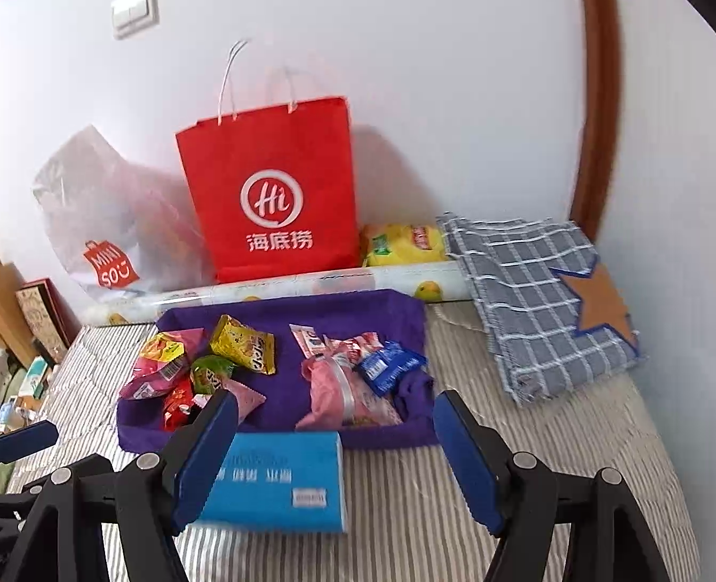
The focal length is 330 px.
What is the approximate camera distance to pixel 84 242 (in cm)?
37.2

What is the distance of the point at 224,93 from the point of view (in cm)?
42.4

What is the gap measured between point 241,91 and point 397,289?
392 millimetres

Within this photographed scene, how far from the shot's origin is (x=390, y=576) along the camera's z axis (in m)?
0.197

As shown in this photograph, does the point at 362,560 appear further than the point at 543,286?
No

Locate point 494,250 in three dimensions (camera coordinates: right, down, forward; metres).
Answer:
(0.212, -0.065, 0.476)

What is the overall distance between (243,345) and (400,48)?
0.487 metres

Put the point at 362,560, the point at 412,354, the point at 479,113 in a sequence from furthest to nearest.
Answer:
the point at 479,113 > the point at 412,354 > the point at 362,560

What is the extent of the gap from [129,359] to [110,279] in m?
0.139

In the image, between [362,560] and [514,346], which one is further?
[514,346]

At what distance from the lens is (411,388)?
0.321 meters

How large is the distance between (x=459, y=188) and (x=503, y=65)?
247 millimetres

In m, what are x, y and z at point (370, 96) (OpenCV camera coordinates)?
(0.024, -0.306, 0.454)

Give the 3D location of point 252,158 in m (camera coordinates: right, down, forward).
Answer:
(-0.132, -0.170, 0.380)

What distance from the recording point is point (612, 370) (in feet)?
1.080

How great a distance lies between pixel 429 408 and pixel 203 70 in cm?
56.9

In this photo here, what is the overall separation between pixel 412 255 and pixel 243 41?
0.439m

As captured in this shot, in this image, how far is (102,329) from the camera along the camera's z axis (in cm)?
45.0

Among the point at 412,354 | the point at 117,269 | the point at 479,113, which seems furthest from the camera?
the point at 479,113

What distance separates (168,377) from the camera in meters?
0.308

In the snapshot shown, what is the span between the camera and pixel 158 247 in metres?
0.425

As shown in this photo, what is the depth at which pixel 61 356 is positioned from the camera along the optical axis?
0.550 m

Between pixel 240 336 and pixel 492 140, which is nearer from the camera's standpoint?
pixel 240 336
